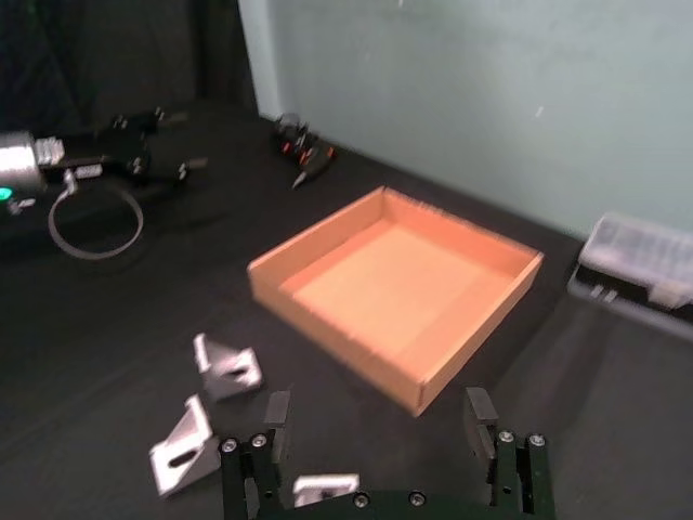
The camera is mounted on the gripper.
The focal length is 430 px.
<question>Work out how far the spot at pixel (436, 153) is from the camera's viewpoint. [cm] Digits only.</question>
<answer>92.7</answer>
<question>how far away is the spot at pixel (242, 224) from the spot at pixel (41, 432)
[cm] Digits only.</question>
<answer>29.2</answer>
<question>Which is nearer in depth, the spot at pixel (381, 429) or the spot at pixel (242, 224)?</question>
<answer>spot at pixel (381, 429)</answer>
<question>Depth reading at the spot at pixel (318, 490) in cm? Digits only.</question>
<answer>24.3</answer>
